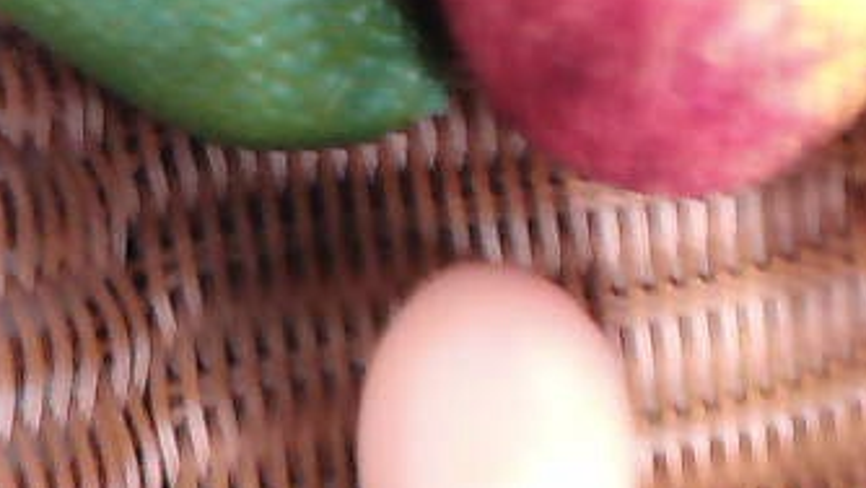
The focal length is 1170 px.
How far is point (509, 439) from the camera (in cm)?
17.1
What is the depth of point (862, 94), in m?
0.162
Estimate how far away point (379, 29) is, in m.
0.170
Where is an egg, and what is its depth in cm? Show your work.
Location: (496, 455)
Edges: (356, 463), (633, 463)
Size in pixels = 633 - 356 = 277 px
Actual size: about 4.2 cm
Distance = focal length * actual size / size in pixels = 1170 * 4.2 / 277 = 17.7 cm
